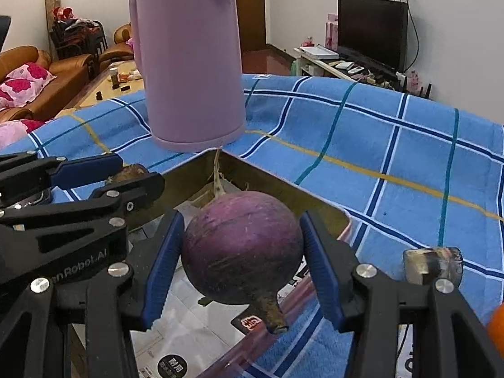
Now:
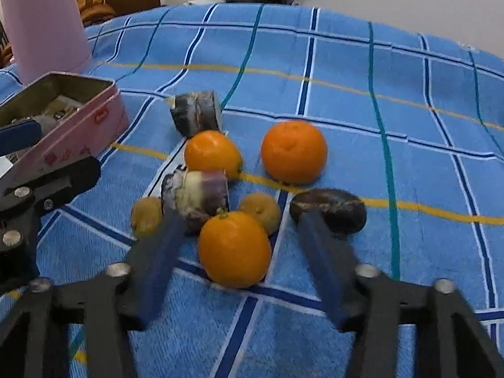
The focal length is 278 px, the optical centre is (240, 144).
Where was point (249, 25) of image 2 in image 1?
[447, 136]
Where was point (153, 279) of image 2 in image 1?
on the gripper
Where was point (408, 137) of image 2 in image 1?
out of view
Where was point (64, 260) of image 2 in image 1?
out of view
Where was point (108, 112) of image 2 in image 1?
hidden
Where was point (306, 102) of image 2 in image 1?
out of view
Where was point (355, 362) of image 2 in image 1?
on the gripper
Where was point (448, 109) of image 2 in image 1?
out of view
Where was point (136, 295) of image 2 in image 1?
on the gripper
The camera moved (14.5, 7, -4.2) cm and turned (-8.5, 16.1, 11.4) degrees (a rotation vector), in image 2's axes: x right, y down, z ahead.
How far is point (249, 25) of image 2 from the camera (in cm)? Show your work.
In image 1: (447, 136)
Lens distortion: too large to triangulate
Depth by eye ~ 35.8 cm
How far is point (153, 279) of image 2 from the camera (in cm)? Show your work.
In image 1: it moves with the camera, so can't triangulate
Depth by eye ~ 7.5 cm
